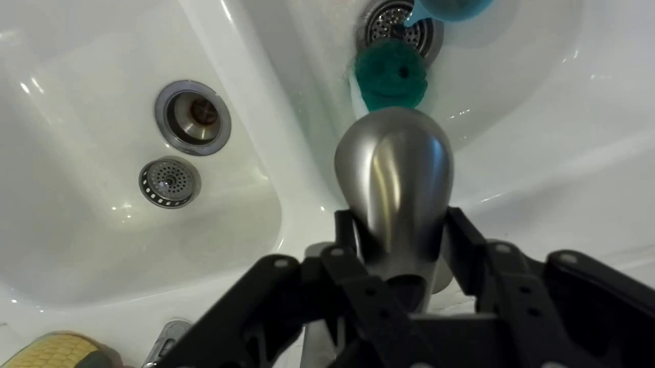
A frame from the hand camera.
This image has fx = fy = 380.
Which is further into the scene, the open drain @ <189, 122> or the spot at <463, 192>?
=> The open drain @ <189, 122> sits farther back.
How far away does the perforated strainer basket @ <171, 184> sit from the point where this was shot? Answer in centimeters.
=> Close to 58.2cm.
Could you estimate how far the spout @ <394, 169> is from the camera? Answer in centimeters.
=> Somewhere near 15.0cm.
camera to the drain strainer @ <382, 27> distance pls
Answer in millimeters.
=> Somewhere near 487mm.
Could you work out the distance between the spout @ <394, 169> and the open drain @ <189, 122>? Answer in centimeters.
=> Looks like 48.9cm.
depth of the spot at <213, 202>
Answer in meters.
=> 0.604m from the camera.
